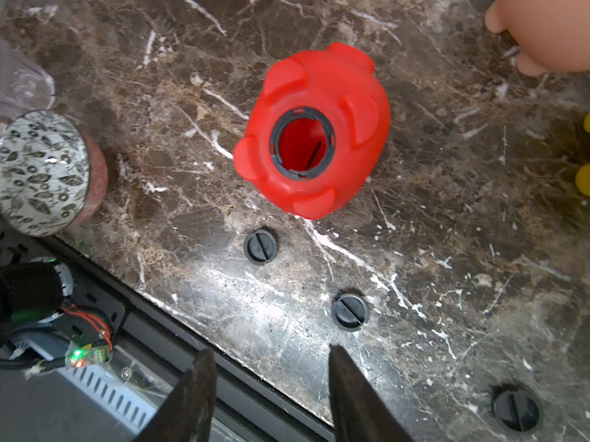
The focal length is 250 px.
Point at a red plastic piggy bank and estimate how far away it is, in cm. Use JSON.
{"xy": [311, 144], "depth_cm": 18.6}
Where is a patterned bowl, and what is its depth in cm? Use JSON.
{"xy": [50, 177], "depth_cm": 28.7}
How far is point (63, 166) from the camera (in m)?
0.290
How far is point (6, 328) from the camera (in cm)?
22.6
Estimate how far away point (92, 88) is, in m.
0.301
